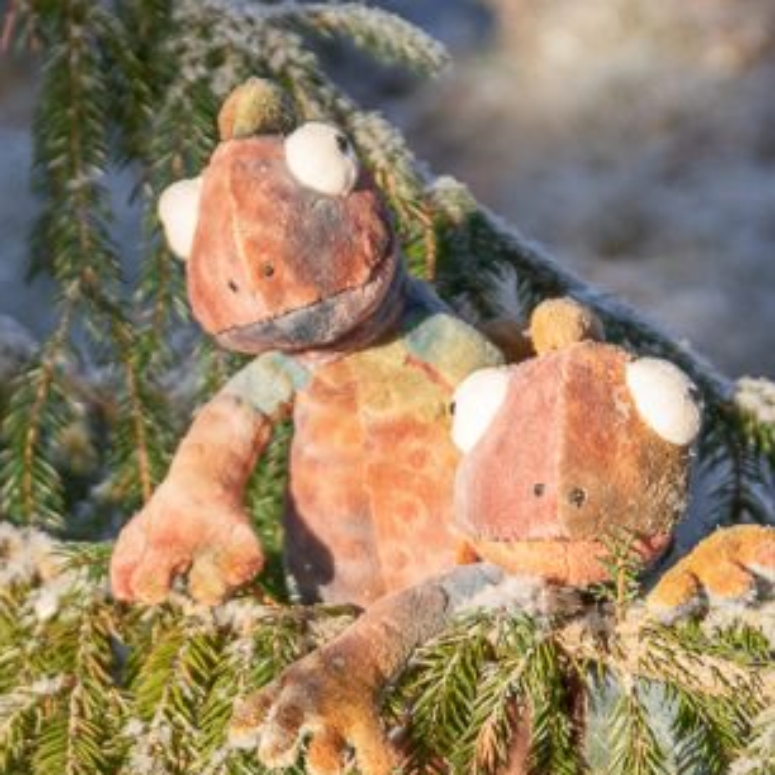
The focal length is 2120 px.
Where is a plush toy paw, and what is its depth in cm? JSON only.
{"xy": [743, 566], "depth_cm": 59.6}
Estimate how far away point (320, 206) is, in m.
0.679
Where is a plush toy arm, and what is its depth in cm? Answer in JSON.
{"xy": [353, 682], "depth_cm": 58.1}
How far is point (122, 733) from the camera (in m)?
0.647
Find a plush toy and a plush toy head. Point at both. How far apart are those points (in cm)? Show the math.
Plush toy: pixel (543, 525), depth ≈ 61.3 cm
Plush toy head: pixel (573, 454), depth ≈ 61.5 cm
Offset across the image ≈ 2.2 cm
Depth offset = 61.5 - 61.3 = 0.2 cm
Total distance = sqrt(offset across the image^2 + depth offset^2) = sqrt(2.2^2 + 0.2^2) = 2.2 cm
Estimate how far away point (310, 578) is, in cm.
71.4
